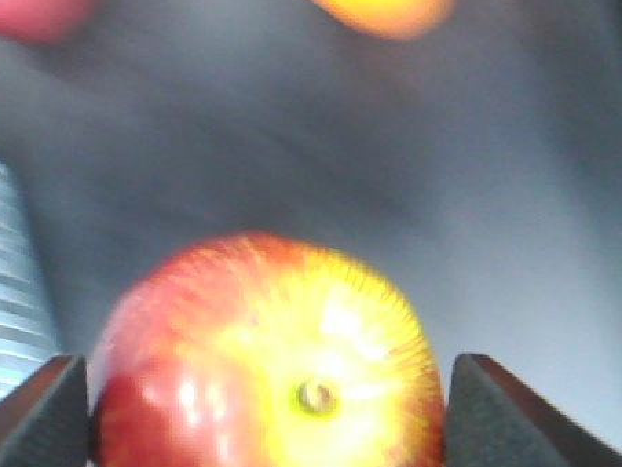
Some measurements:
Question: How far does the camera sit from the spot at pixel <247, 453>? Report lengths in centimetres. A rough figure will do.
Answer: 11

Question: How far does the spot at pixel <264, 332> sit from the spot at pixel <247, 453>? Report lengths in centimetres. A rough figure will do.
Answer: 2

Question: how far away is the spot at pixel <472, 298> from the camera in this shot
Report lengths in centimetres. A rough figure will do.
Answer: 37

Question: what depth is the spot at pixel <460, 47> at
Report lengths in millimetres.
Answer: 397

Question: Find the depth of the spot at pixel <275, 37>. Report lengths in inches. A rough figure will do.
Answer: 16

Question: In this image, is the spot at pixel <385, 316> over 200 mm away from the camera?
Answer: no

